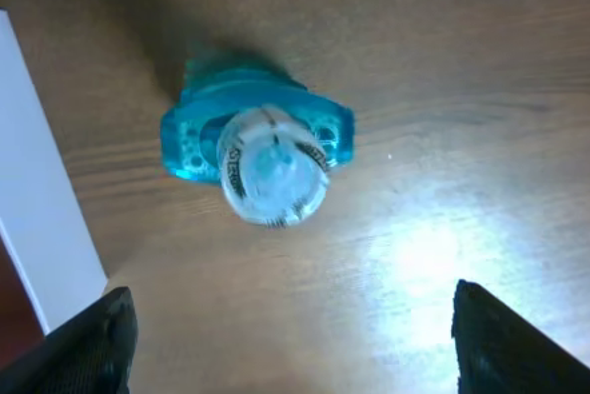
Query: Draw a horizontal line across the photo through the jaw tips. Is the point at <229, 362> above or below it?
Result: below
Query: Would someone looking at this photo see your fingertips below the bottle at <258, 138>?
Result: yes
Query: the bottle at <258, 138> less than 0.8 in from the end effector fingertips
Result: no
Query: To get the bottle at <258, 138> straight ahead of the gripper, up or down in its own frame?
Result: up
